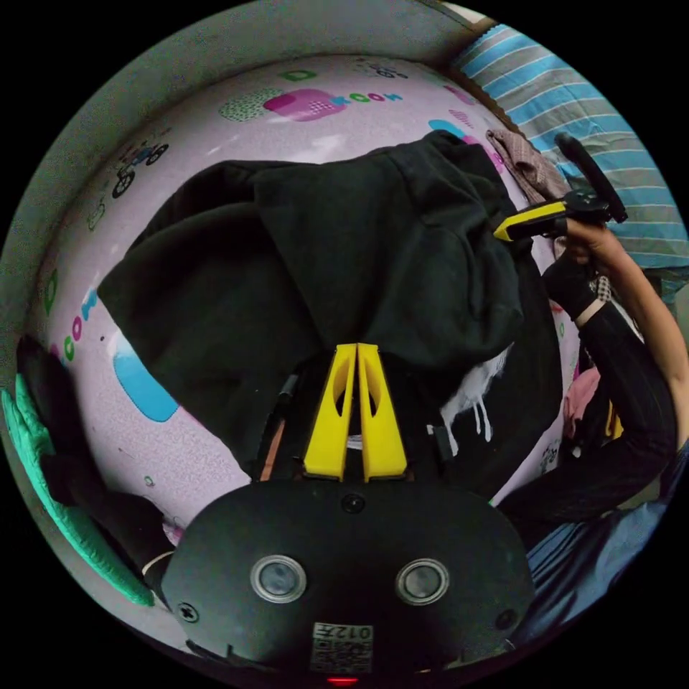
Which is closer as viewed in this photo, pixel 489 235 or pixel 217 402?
pixel 217 402

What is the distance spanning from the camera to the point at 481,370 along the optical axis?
0.921 feet

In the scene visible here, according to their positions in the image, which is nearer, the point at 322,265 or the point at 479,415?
the point at 322,265

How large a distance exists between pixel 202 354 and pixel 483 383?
1.261 feet

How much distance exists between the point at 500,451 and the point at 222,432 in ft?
1.58

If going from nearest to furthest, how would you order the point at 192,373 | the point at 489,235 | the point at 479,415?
1. the point at 192,373
2. the point at 489,235
3. the point at 479,415

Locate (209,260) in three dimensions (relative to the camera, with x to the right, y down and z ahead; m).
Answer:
(-0.124, -0.082, 0.148)

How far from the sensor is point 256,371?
0.593 ft

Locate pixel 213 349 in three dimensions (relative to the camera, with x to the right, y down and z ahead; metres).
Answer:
(-0.123, -0.001, 0.164)

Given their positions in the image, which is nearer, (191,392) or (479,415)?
(191,392)

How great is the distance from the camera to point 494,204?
0.24 metres

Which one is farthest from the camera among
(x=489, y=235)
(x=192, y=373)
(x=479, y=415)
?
(x=479, y=415)

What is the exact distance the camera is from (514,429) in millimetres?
315

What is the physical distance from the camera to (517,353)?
0.30 m

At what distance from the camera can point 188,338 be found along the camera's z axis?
0.510 ft

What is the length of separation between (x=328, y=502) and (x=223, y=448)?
242 mm

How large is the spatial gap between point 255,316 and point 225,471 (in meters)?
0.22

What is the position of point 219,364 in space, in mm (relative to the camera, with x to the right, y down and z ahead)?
(-118, 13, 167)

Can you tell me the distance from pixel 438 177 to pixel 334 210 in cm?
15.8

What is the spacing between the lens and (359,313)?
180mm

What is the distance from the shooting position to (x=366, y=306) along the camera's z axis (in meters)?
0.18

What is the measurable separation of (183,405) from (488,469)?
516mm

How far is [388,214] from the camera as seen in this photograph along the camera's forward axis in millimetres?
180
